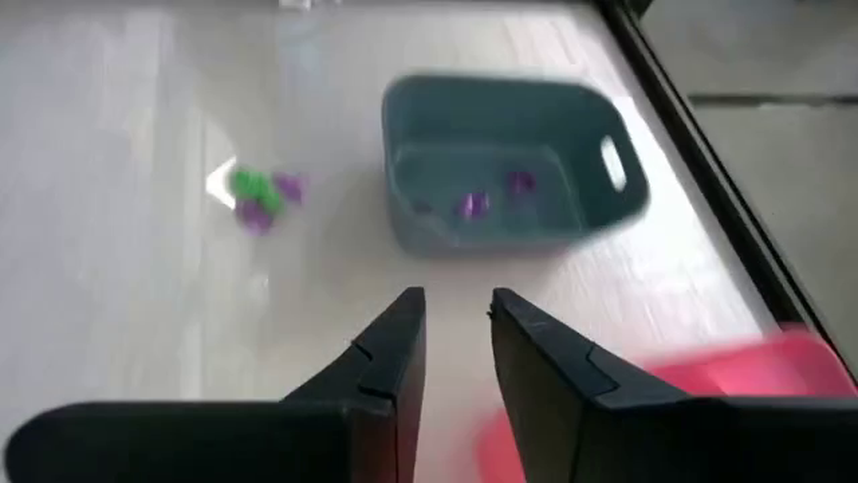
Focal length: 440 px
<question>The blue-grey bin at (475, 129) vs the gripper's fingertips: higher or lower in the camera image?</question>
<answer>Higher</answer>
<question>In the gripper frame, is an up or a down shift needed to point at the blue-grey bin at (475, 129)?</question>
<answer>Up</answer>
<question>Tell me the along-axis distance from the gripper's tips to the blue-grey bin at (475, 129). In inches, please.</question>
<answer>Approximately 8.3in</answer>
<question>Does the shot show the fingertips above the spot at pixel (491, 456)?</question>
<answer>Yes</answer>
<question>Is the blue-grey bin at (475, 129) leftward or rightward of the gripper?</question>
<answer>Right</answer>
